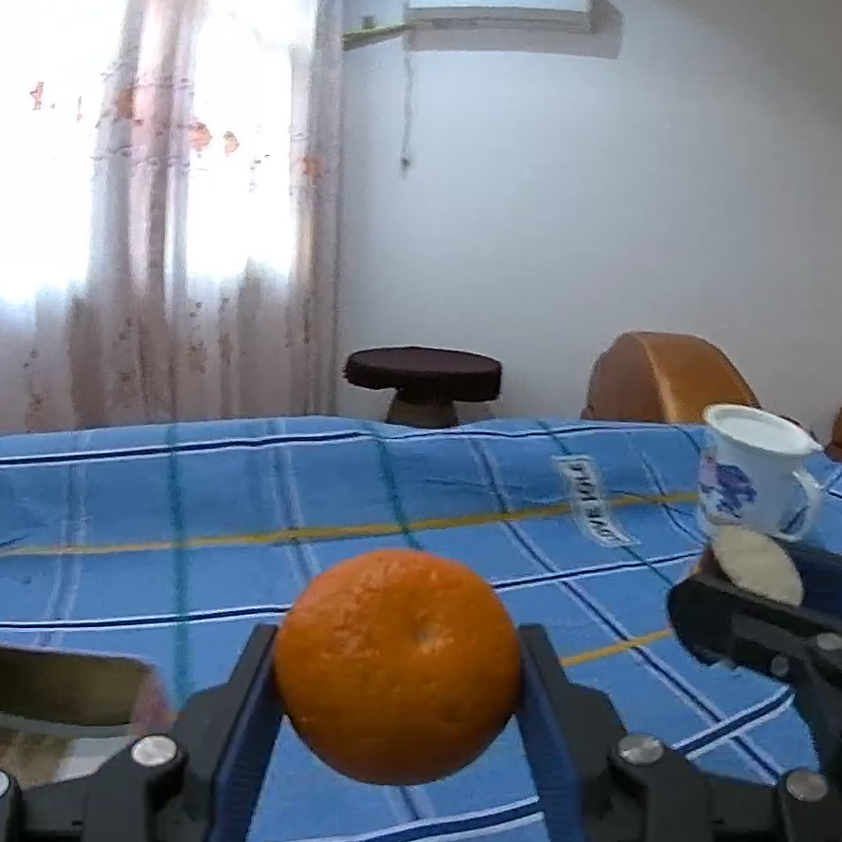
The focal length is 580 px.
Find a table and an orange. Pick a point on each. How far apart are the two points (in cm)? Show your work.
Table: at (225, 508), depth ~ 39.2 cm
Orange: at (398, 665), depth ~ 9.1 cm
Offset across the image ~ 12.1 cm
Depth offset = 39.2 - 9.1 = 30.1 cm
Straight-line distance = sqrt(offset across the image**2 + depth offset**2) = sqrt(12.1**2 + 30.1**2) = 32.4 cm
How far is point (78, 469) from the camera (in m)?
0.38
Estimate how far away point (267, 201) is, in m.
1.91
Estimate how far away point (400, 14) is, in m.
2.02
